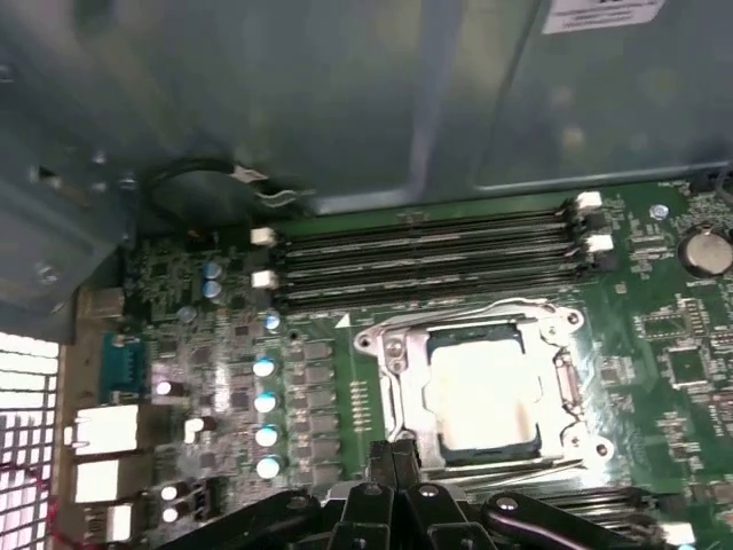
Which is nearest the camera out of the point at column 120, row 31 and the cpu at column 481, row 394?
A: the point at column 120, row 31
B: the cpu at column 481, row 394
A: the point at column 120, row 31
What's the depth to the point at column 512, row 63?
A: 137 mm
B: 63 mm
A: 137 mm
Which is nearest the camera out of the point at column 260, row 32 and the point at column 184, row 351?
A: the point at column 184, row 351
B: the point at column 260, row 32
B: the point at column 260, row 32
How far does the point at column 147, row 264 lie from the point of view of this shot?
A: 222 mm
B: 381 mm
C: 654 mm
A: 222 mm
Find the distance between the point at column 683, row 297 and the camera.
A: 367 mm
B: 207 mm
B: 207 mm
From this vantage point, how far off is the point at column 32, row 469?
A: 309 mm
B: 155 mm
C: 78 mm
B: 155 mm
